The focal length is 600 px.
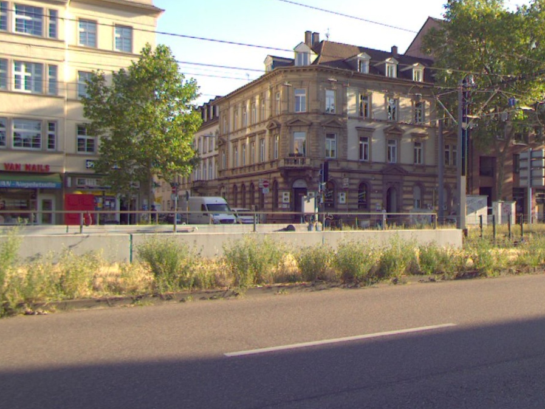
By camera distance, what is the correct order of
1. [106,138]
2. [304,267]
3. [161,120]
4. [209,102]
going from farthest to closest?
[209,102]
[106,138]
[161,120]
[304,267]

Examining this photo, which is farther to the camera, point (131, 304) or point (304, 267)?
point (304, 267)

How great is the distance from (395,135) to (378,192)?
18.0 ft

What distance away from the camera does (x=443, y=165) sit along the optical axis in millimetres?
57487

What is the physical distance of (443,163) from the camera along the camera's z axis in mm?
57545

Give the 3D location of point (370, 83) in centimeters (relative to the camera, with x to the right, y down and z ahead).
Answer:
(903, -1058, 5368)

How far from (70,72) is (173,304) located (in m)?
35.4

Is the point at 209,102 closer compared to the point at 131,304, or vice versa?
the point at 131,304

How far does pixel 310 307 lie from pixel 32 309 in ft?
11.5

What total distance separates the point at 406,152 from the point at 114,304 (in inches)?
1972

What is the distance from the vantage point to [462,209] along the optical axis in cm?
3485

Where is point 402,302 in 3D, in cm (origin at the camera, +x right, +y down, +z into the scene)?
(189, 137, 853)

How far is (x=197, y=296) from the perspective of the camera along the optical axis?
8876 mm

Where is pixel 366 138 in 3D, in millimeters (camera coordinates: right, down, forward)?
(8565, -5791, 53762)

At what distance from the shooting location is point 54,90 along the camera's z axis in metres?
39.4

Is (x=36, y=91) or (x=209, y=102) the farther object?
(x=209, y=102)

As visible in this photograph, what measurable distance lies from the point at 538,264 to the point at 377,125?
42708mm

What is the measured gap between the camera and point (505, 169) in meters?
61.8

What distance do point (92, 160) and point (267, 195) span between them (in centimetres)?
2053

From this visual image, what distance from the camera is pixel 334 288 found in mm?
9730

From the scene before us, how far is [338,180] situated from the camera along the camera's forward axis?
52.0 metres

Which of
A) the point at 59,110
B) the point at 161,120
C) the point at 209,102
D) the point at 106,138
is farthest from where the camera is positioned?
the point at 209,102

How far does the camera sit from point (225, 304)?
8.48 metres
